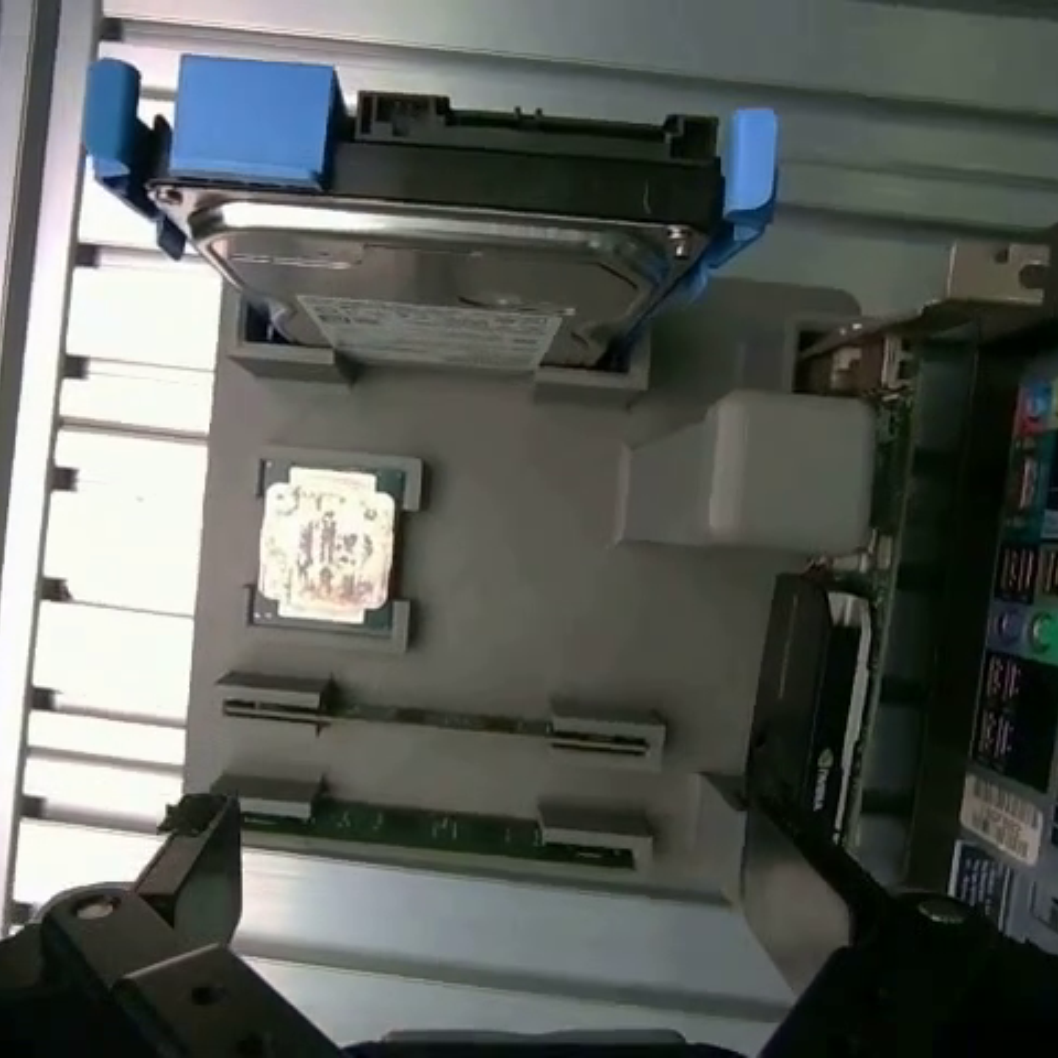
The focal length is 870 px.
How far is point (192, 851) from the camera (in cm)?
11.5
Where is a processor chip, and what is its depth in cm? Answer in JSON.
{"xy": [329, 523], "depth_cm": 28.0}
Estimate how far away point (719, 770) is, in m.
0.291
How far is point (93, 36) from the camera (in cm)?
31.0
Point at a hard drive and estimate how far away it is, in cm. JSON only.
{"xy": [402, 230], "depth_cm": 15.0}
